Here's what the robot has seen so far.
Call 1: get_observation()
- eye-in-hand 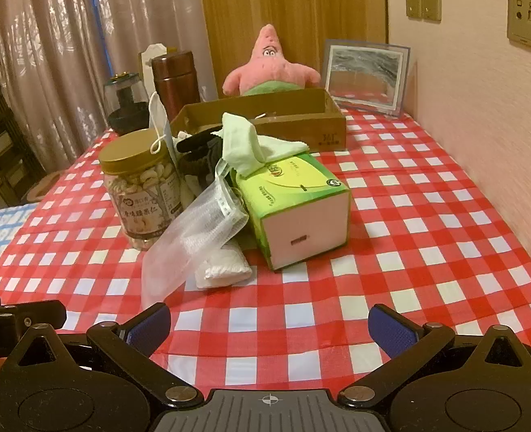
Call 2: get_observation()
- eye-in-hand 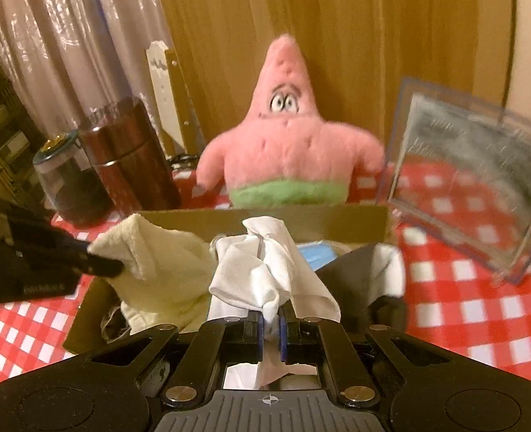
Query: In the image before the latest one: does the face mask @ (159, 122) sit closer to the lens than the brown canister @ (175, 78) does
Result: Yep.
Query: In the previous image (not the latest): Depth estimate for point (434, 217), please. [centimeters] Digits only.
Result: 36.4
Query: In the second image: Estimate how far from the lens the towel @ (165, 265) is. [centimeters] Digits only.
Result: 23.6
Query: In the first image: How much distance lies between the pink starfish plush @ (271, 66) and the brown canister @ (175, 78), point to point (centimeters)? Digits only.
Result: 23.3
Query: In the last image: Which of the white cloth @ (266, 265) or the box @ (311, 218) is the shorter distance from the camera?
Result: white cloth
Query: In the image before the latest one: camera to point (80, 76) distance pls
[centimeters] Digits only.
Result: 149.2
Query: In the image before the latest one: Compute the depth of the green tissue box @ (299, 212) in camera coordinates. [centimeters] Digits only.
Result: 29.0
